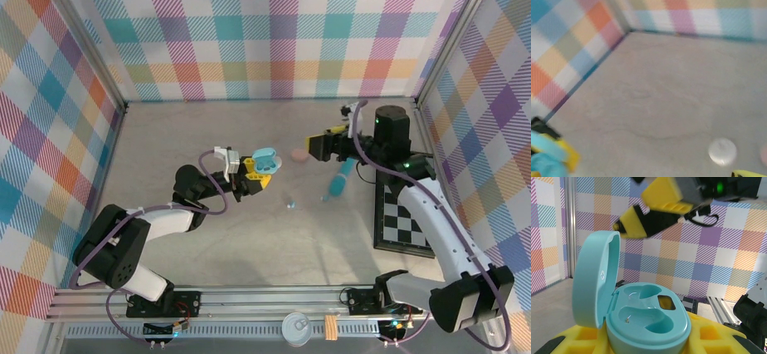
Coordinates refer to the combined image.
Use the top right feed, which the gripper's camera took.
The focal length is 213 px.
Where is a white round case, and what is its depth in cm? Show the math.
Location: (722, 151)
Opposite edges: (716, 163), (728, 139)
Apparent span = √((728 - 716)² + (163 - 139)²) = 27 px
Real span ≈ 4.9 cm
Distance from the camera = focal length × real span / apparent span = 213 × 4.9 / 27 = 38.7 cm
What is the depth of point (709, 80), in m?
0.525
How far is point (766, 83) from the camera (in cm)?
44.6
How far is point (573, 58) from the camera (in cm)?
81.8
